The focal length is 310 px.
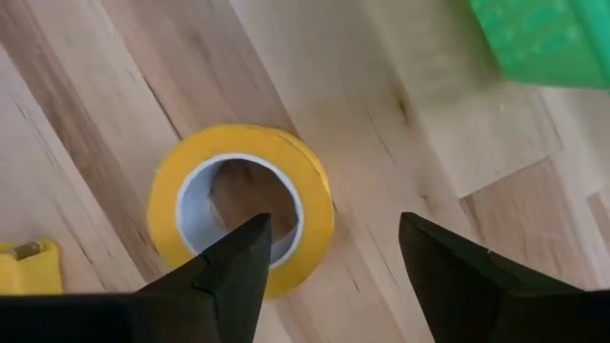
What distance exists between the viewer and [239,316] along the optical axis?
0.073 m

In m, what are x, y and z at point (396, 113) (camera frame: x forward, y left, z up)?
(0.118, -0.032, 0.022)

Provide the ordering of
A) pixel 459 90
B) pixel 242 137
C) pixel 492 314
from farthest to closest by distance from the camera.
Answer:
pixel 459 90 > pixel 242 137 > pixel 492 314

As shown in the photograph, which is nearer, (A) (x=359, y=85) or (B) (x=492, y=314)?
(B) (x=492, y=314)

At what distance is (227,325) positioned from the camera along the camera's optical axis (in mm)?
65

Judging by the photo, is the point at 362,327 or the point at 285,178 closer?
the point at 285,178

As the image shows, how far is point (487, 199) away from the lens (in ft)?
0.394

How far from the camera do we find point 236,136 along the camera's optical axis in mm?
96

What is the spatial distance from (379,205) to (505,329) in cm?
6.8

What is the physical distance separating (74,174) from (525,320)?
0.156 meters

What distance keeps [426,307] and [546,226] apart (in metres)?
0.070

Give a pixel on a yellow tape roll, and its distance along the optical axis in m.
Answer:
(240,208), 0.126 m

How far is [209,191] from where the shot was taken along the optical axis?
125 mm

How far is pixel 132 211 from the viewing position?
0.128 meters

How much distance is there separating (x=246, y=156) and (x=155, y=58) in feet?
0.201

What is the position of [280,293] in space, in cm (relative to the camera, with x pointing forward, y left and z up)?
(10.4, 1.1, -4.1)

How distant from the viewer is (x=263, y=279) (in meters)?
0.092

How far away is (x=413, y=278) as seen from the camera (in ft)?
0.311
